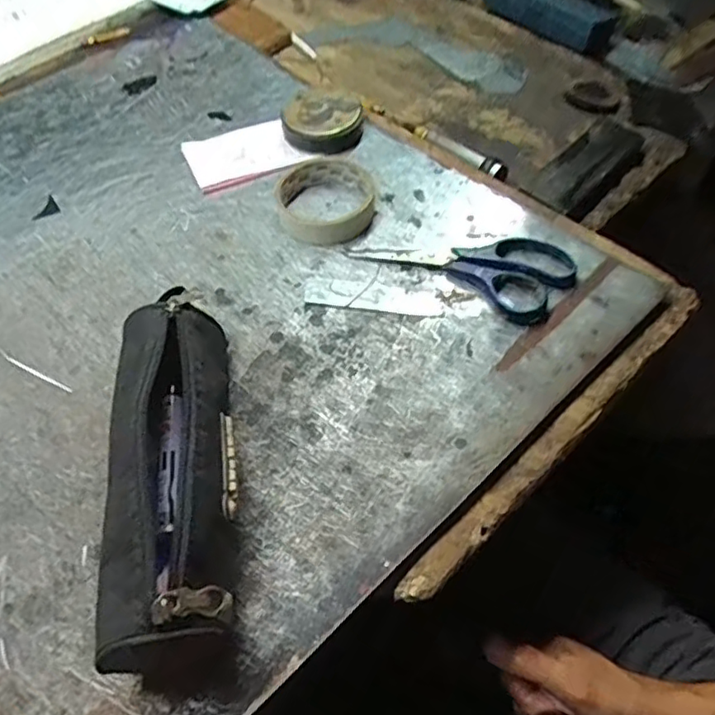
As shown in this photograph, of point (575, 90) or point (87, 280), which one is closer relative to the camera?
point (87, 280)

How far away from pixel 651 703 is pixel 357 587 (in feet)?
0.73

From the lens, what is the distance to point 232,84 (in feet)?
2.16

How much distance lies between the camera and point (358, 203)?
551 mm

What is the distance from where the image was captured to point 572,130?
0.65 meters

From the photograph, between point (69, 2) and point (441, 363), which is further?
point (69, 2)

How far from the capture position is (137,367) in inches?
14.95

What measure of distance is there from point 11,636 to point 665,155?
0.67 m

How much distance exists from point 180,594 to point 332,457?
0.14 metres

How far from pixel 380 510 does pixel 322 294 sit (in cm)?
18.2

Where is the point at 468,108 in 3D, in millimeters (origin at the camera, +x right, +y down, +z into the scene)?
(119, -266, 672)

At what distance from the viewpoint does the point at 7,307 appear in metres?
0.49

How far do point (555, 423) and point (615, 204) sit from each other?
0.899ft

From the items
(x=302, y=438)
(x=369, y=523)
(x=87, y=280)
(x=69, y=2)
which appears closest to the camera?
(x=369, y=523)

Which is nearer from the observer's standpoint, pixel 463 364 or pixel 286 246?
pixel 463 364

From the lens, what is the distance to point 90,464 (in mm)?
420

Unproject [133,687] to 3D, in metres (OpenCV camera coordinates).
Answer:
(-0.123, 0.181, 0.344)

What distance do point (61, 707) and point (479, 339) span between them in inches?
13.57

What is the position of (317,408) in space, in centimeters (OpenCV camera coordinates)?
(-2.8, 3.6, 44.0)

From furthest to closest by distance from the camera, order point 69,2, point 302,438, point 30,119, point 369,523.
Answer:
point 69,2
point 30,119
point 302,438
point 369,523

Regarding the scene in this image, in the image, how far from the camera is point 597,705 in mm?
410

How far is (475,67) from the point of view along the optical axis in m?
0.69

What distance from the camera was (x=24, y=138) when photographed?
0.62m
